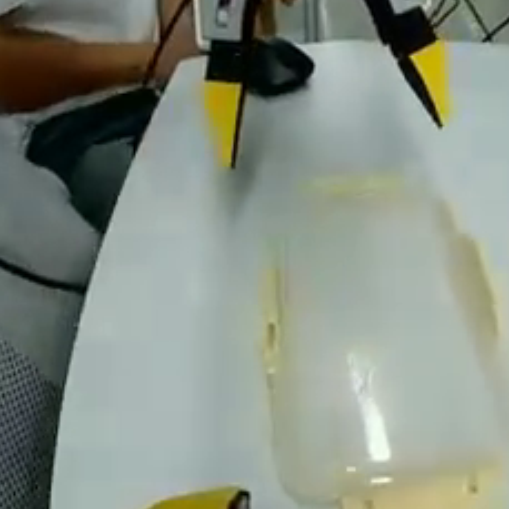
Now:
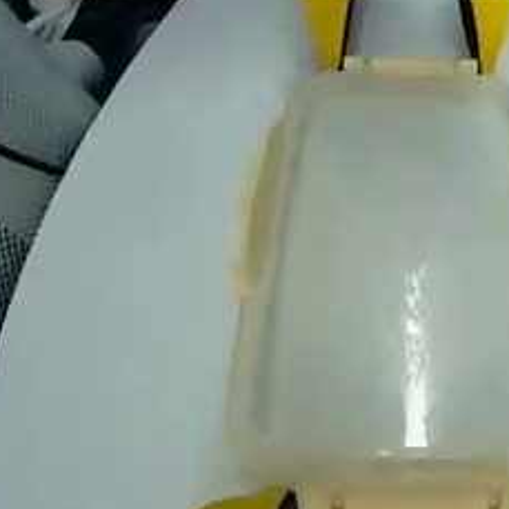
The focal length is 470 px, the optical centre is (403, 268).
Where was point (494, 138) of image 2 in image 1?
[425, 236]
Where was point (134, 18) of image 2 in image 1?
[84, 142]
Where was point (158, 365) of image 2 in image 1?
[203, 438]
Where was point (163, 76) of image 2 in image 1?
[148, 204]
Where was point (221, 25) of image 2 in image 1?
[188, 154]
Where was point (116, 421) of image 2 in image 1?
[176, 484]
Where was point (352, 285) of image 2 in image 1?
[338, 361]
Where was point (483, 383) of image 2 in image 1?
[443, 415]
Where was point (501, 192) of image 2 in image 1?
[435, 278]
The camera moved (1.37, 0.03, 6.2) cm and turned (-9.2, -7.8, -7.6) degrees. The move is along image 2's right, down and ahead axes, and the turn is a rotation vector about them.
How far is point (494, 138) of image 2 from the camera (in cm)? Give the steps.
Match in image 1: (425, 236)
Lens distortion: too large to triangulate
Estimated depth ≈ 19.8 cm
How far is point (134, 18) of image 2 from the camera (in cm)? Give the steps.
Match in image 1: (84, 142)
Lens distortion: too large to triangulate
Estimated depth ≈ 42.9 cm
